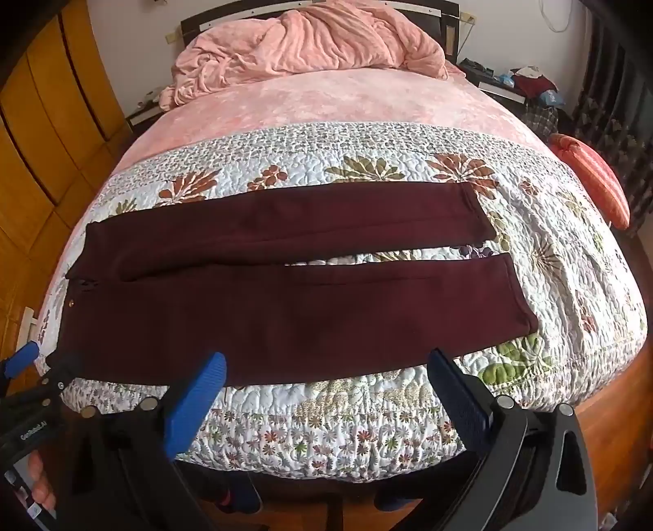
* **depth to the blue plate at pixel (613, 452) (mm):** No blue plate in view.
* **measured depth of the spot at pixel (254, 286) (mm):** 324
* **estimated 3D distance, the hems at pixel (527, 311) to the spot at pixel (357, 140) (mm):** 474
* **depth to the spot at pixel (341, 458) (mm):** 212
